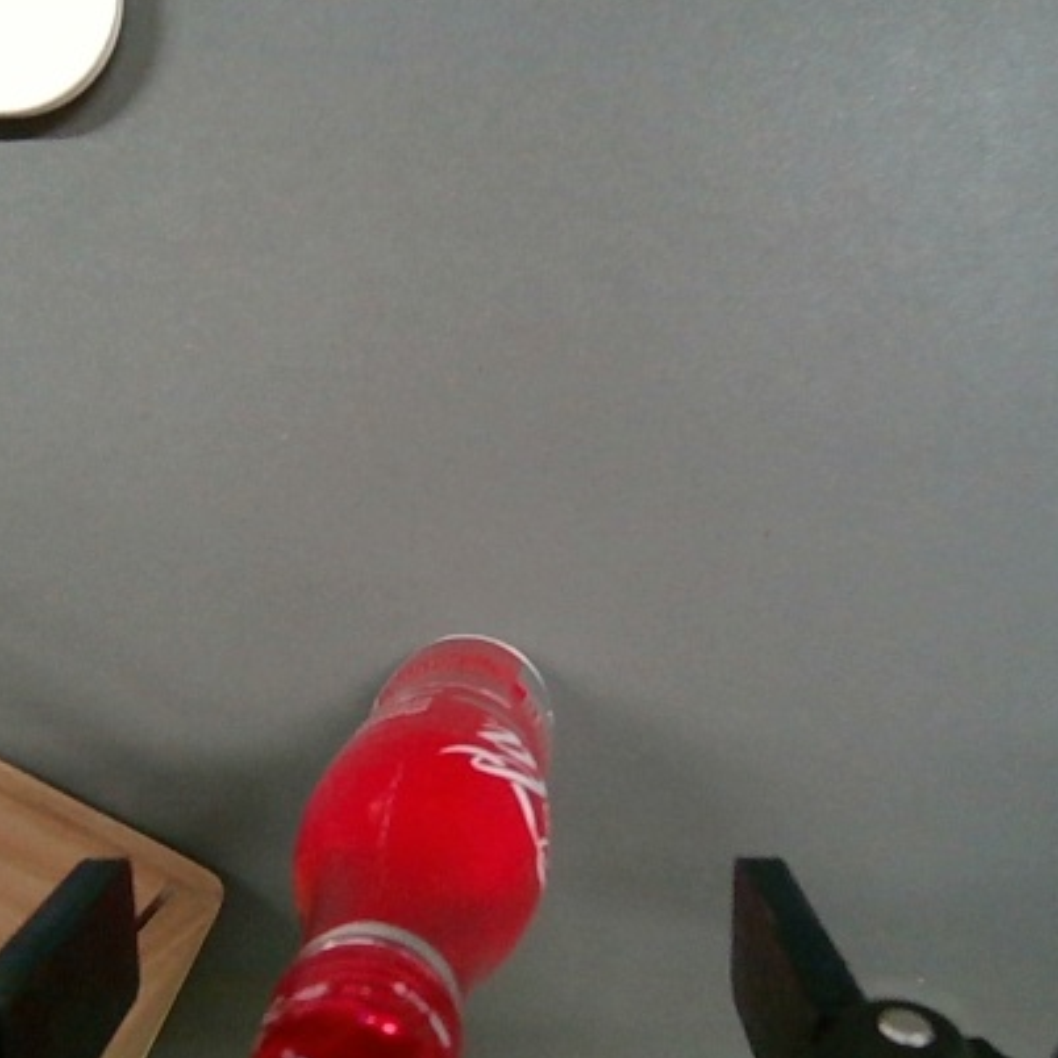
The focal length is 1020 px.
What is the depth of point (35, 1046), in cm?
11.0
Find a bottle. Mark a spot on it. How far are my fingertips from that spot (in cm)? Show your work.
Where the fingertips would meet: pixel (422, 879), depth ~ 15.5 cm
Bottle: pixel (422, 875), depth ~ 18.1 cm
Ahead = object depth - fingertip depth = 18.1 - 15.5 = 2.6 cm
Right of the fingertips ~ -0.2 cm
Down from the fingertips ~ 0.8 cm
Total distance = sqrt(ahead**2 + right**2 + down**2) = sqrt(2.6**2 + (-0.2)**2 + 0.8**2) = 2.7 cm
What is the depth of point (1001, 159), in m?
0.296
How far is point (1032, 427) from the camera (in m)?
0.303
